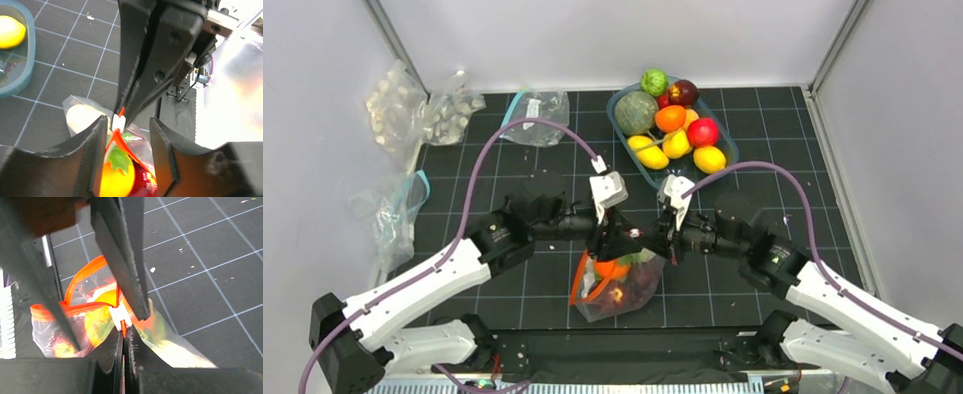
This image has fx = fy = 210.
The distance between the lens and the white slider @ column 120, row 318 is fourteen centimetres.
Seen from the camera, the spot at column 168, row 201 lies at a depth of fifty-two centimetres.
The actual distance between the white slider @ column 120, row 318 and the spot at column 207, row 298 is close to twenty-nine centimetres.
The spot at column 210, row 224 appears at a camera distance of forty-seven centimetres.
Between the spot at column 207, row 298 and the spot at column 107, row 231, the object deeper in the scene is the spot at column 207, row 298.
